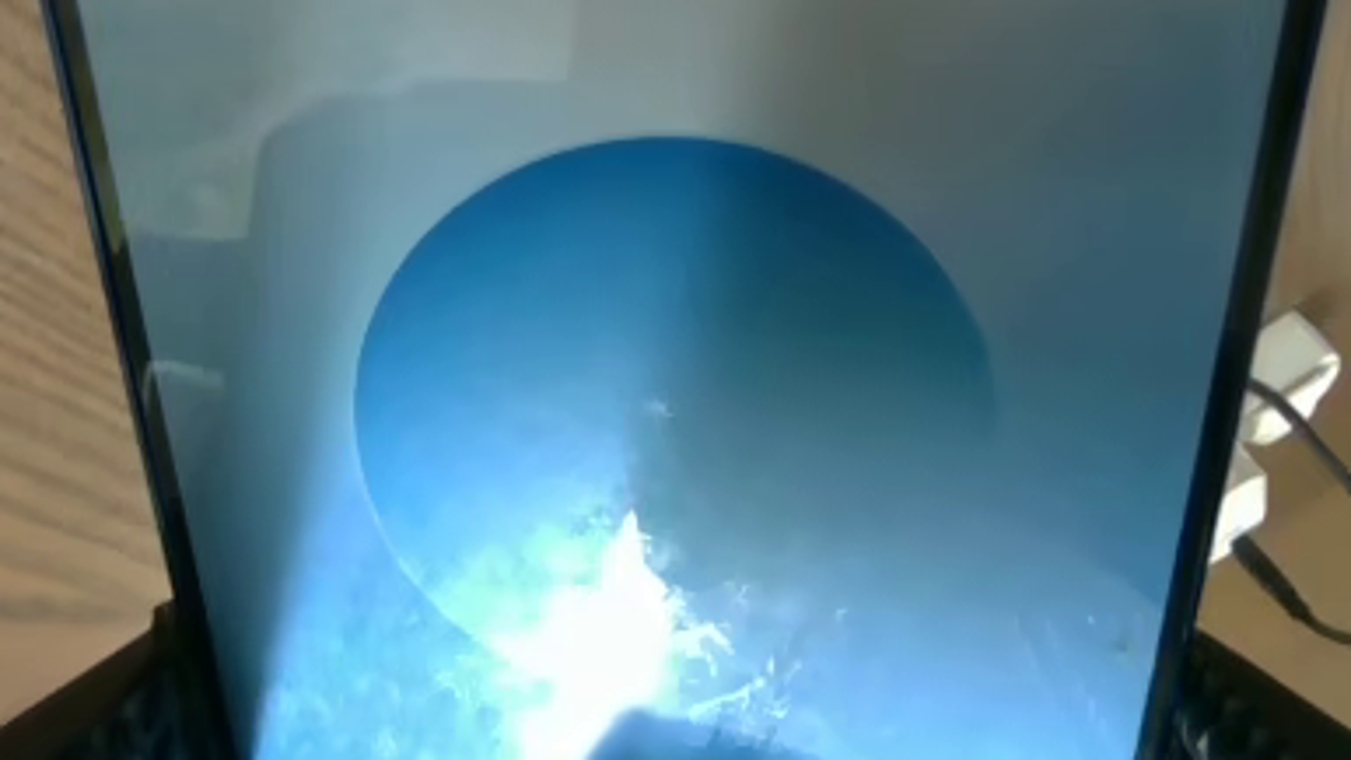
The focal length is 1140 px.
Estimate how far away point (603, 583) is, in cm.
8.5
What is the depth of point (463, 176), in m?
0.073
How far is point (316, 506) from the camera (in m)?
0.083
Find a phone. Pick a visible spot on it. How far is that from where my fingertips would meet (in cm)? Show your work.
Where the fingertips would meet: at (676, 695), depth ~ 9.5 cm
Phone: at (684, 22), depth ~ 6.9 cm
Ahead = object depth - fingertip depth = 6.9 - 9.5 = -2.6 cm
Right of the fingertips ~ 0.1 cm
Down from the fingertips ~ -5.0 cm
Distance = sqrt(ahead**2 + right**2 + down**2) = sqrt((-2.6)**2 + 0.1**2 + (-5.0)**2) = 5.6 cm
